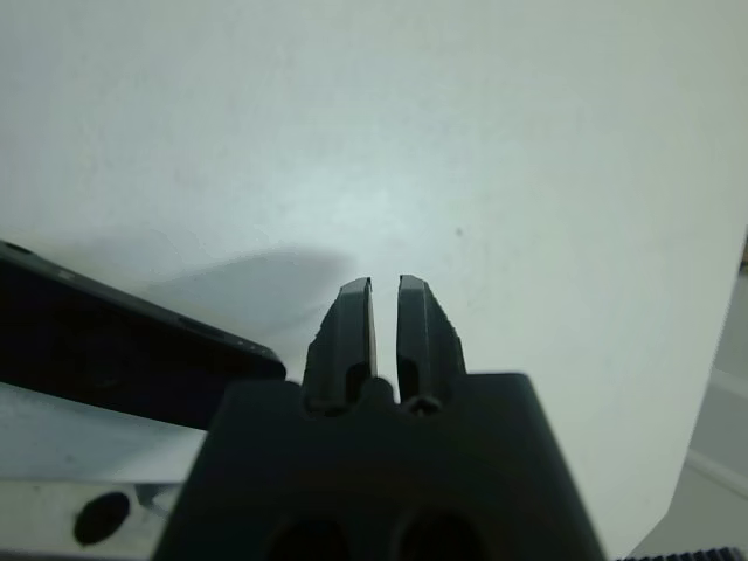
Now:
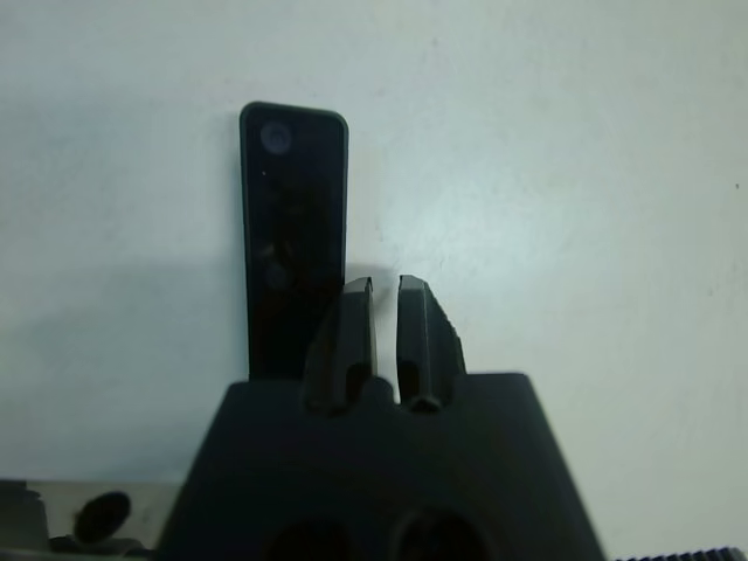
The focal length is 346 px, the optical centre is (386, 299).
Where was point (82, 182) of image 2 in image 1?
out of view
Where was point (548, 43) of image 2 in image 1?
[184, 111]
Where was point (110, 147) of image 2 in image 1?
out of view
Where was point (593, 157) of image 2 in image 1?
[283, 232]
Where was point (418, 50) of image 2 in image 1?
out of view
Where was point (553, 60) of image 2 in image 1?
[196, 130]
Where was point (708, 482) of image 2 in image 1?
hidden
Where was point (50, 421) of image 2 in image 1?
out of view
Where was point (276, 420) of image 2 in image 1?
on the gripper
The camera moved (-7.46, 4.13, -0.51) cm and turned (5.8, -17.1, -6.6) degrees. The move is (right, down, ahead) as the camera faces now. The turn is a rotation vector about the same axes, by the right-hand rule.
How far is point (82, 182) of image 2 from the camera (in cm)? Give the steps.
In image 1: out of view, so can't triangulate
Estimated depth: about 9.8 cm
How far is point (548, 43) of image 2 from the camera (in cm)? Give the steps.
In image 1: (184, 111)
Lens distortion: small
Without the rotation = (184, 111) rotated by (-5.8, 17.1, 6.6) degrees = (328, 158)
Disparity in x = 328 - 548 = -220 px
Pixels from centre = 328 - 386 = -58 px
Depth = (focal length * move right - pixels from centre * move ahead) / disparity = (346 * (-7.46) - (-58) * (-0.51)) / (-220) = (-2581.16 - 29.58) / (-220) = -2610.74 / (-220) = 11.9 cm
